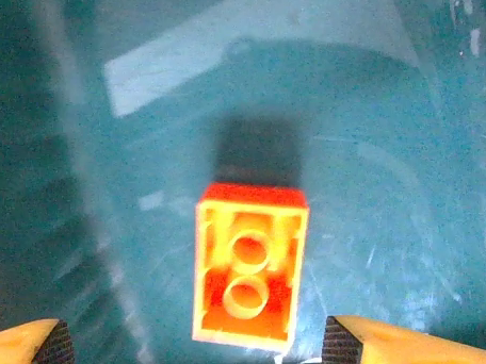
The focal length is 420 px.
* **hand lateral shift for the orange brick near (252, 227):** right 1.7 centimetres
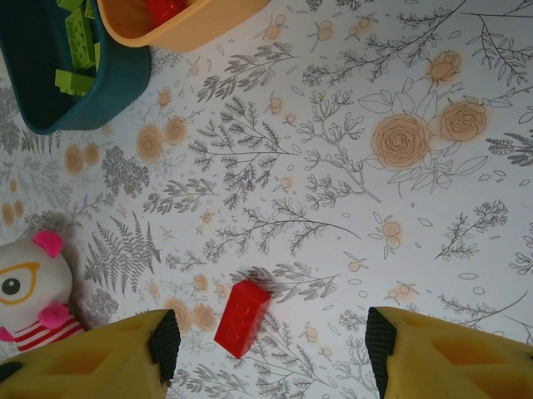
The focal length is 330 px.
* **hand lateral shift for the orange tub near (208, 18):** left 4.7 centimetres
